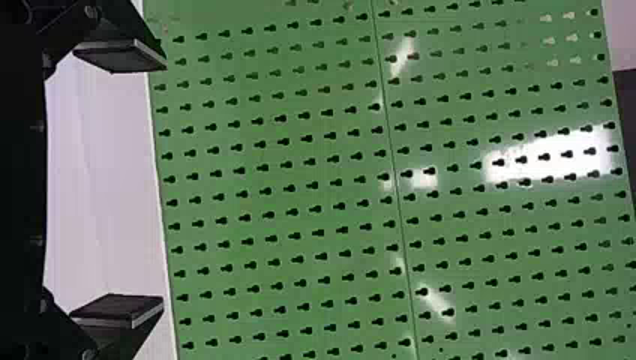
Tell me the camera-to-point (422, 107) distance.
25 in.
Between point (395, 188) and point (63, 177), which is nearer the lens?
Point (63, 177).
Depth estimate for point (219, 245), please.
25 in.
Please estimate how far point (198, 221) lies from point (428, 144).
19 in.
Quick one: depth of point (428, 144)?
25 in.
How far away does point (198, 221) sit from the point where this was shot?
25 in.
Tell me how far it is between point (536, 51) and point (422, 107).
10 in.
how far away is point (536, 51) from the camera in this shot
25 in.
